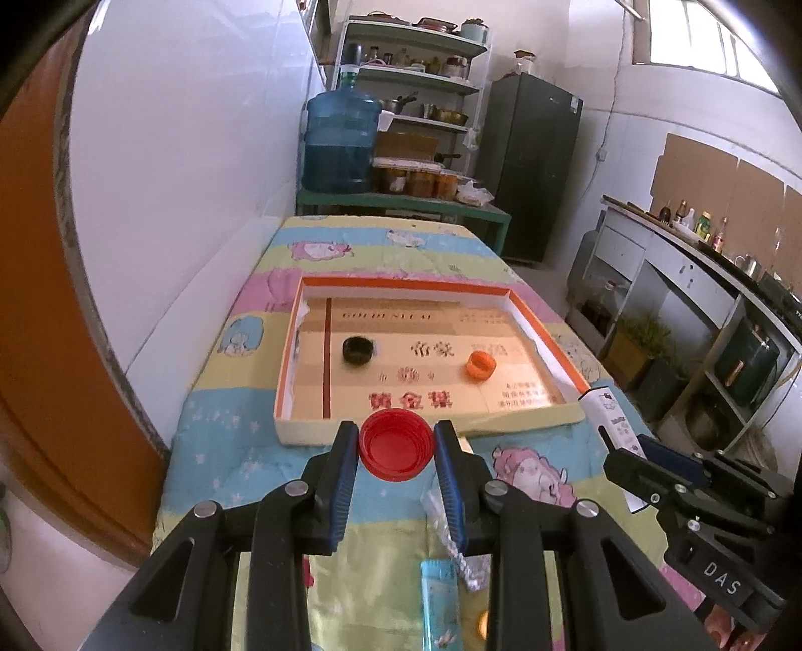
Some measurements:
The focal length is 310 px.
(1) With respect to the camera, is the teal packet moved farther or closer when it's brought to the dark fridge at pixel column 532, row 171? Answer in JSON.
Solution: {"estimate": "farther"}
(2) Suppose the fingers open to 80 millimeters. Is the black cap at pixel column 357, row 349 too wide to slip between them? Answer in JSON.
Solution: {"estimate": false}
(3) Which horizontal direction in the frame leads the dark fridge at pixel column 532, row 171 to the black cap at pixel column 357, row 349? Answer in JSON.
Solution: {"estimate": "left"}
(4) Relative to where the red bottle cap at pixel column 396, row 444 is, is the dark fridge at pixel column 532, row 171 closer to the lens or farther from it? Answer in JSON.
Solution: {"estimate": "farther"}
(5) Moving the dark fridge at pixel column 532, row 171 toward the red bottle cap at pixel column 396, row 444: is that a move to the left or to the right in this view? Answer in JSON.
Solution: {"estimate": "left"}
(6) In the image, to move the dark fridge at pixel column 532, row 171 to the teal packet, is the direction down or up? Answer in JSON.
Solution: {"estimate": "down"}
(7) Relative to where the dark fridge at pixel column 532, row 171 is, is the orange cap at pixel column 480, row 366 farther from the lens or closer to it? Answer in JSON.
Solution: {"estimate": "closer"}
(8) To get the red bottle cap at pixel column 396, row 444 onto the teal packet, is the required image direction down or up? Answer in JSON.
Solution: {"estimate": "down"}
